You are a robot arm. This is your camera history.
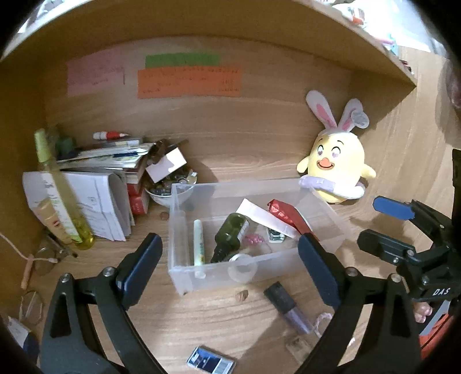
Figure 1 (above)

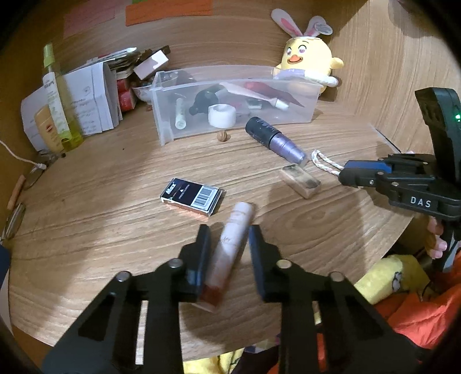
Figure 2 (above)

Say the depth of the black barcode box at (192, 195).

I'd estimate 15.0 cm.

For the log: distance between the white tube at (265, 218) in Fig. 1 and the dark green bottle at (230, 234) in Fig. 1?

Straight line: 8.0 cm.

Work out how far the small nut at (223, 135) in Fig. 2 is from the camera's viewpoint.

Its depth is about 22.1 cm.

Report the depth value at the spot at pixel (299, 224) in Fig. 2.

It's about 13.8 cm away.

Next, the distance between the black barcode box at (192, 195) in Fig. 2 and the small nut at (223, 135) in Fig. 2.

I'd say 10.5 cm.

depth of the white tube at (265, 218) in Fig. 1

30.3 cm or so.

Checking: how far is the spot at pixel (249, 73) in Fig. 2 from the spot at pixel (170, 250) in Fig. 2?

About 36.5 cm apart.

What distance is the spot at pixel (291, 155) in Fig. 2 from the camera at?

About 18.7 cm from the camera.

